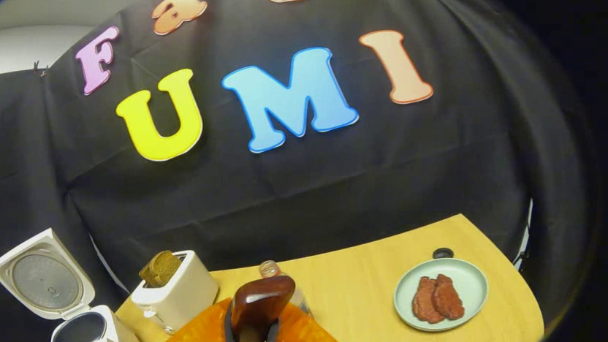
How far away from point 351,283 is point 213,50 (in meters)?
0.856

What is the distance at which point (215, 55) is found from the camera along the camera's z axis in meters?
0.635

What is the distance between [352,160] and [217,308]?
62.9 centimetres

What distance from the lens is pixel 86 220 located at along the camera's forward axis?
616 millimetres

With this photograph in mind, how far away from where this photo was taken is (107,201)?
654 mm

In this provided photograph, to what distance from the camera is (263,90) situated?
2.162 ft

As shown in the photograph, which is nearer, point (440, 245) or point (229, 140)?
point (440, 245)

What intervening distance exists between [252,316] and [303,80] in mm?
685

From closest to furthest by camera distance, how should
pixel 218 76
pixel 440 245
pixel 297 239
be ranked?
pixel 440 245 → pixel 218 76 → pixel 297 239

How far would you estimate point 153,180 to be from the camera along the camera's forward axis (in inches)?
27.09

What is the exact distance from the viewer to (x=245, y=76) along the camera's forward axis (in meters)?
0.650

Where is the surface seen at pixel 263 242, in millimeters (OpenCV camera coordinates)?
(-130, 271, 743)

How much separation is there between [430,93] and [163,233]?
3.559 ft

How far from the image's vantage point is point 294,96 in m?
0.663

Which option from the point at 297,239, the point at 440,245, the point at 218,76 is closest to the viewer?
the point at 440,245

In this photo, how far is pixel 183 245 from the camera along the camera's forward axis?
735 mm

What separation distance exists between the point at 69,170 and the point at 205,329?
1.008m

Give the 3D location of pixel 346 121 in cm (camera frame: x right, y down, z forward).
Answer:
(13.0, -16.4, 67.2)

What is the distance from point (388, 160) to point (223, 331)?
680 mm

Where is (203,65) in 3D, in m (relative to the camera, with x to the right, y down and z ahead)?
(-0.297, -0.403, 0.640)

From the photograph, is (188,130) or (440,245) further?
(188,130)

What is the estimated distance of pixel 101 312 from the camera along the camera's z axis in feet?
0.897
